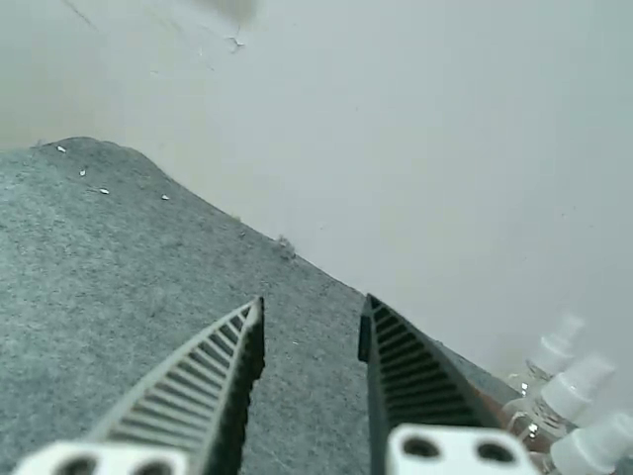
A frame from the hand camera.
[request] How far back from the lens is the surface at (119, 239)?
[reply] 0.429 m
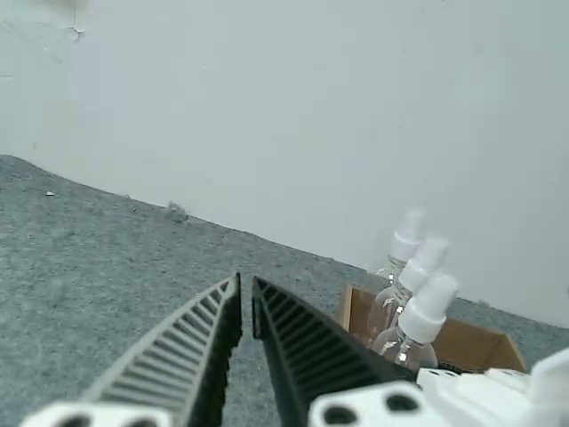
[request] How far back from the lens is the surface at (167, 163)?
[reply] 0.506 m
